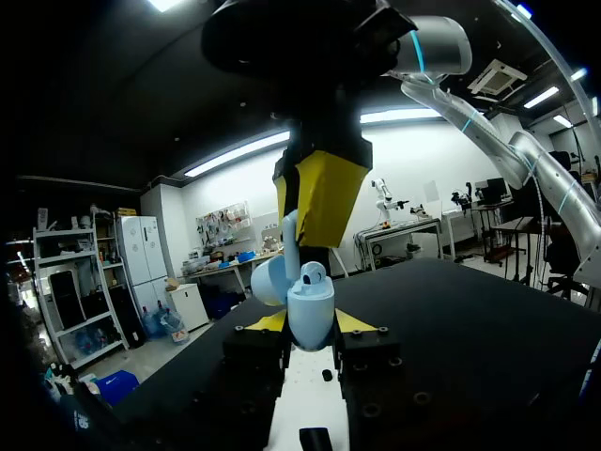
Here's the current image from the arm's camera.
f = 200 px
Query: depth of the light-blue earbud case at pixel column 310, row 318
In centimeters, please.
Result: About 8.4 cm from the camera.
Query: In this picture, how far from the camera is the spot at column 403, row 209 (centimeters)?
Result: I'd estimate 267.0 cm.
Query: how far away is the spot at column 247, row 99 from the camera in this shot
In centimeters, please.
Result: Close to 245.3 cm.
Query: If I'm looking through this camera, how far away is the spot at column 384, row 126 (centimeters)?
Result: 287.6 cm, roughly.
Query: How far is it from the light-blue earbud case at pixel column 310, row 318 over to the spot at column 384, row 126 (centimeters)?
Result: My estimate is 360.1 cm.
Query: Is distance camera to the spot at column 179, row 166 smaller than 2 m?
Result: Nope
